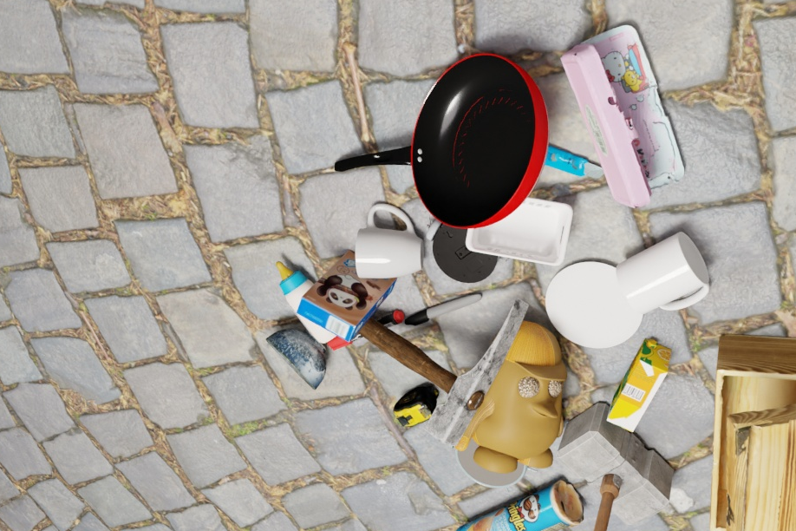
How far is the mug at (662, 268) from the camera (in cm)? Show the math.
Endpoints: (624, 298), (703, 258)
Real size ≈ 11.4 cm
Apparent size = √((703 − 624)² + (298 − 258)²) = 89 px
Focal length ≈ 800 px
Depth = focal length × real size ÷ apparent size = 800 × 11.4 ÷ 89 = 102.5 cm
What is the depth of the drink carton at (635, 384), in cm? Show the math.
Endpoints: (662, 345), (617, 426)
Real size ≈ 13.0 cm
Apparent size = √((662 − 617)² + (426 − 345)²) = 93 px
Depth = focal length × real size ÷ apparent size = 800 × 13.0 ÷ 93 = 111.8 cm
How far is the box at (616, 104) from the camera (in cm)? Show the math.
Endpoints: (585, 41), (647, 204)
Real size ≈ 20.8 cm
Apparent size = √((647 − 585)² + (204 − 41)²) = 174 px
Depth = focal length × real size ÷ apparent size = 800 × 20.8 ÷ 174 = 95.6 cm
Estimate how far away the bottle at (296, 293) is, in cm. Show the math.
Endpoints: (283, 263), (316, 341)
Real size ≈ 13.2 cm
Apparent size = √((316 − 283)² + (341 − 263)²) = 85 px
Depth = focal length × real size ÷ apparent size = 800 × 13.2 ÷ 85 = 124.2 cm
